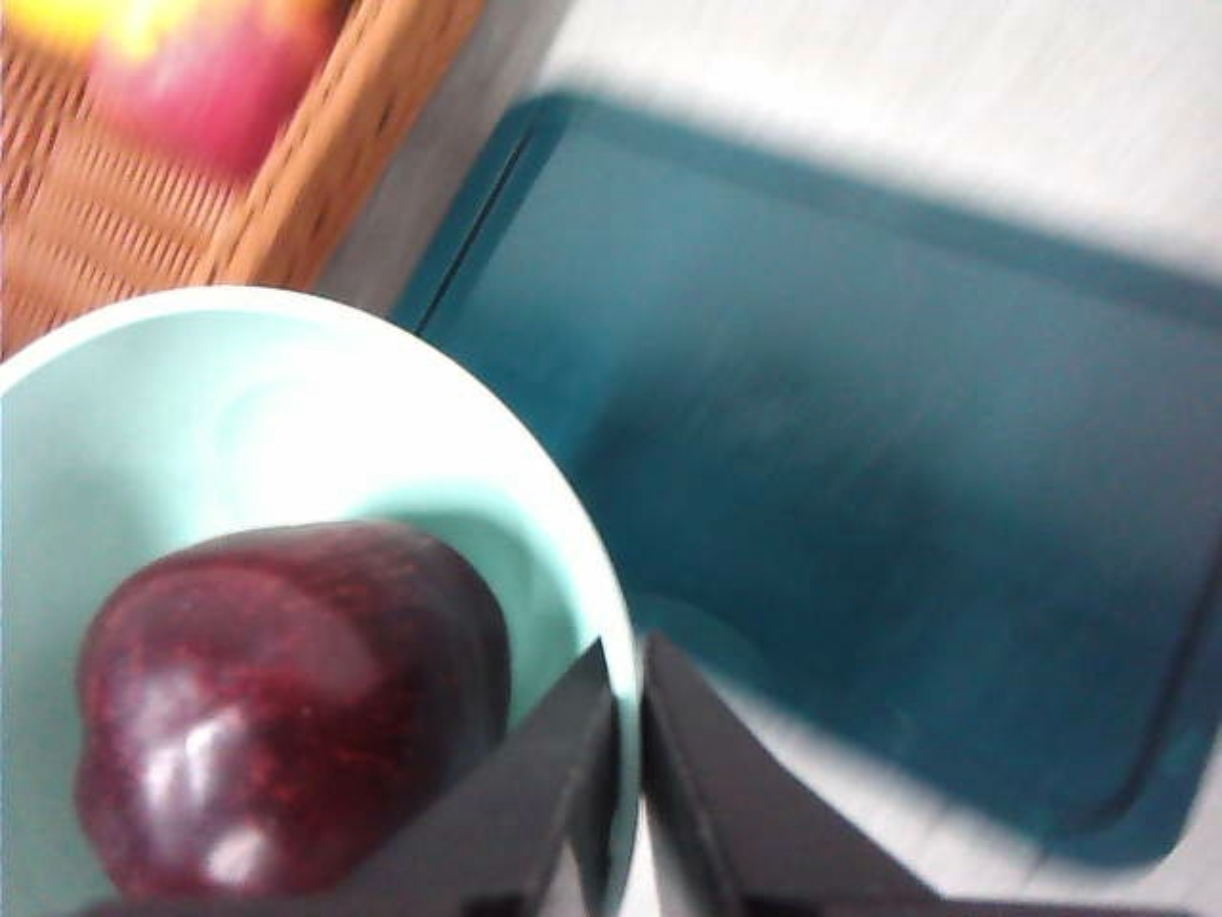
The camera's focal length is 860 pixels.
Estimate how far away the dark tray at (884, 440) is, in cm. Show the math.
Physical size: about 15.5 cm
Opposite edges: (756, 686), (905, 194)
Size in pixels = sqrt((905 - 756)^2 + (686 - 194)^2) = 514 px
Distance from the camera = focal length * physical size / size in pixels = 860 * 15.5 / 514 = 25.9 cm
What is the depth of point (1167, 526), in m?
0.226
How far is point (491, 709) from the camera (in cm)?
13.2
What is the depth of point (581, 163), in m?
0.297
